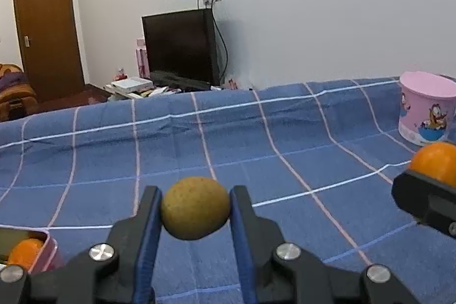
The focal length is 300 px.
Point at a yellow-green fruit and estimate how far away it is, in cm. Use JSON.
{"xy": [196, 205], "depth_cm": 10.5}
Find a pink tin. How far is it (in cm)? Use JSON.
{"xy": [429, 98], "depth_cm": 30.8}
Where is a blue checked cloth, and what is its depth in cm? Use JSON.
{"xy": [317, 152], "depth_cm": 36.6}
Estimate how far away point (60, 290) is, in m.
0.061
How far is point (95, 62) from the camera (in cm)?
384.2
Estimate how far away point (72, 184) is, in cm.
34.7
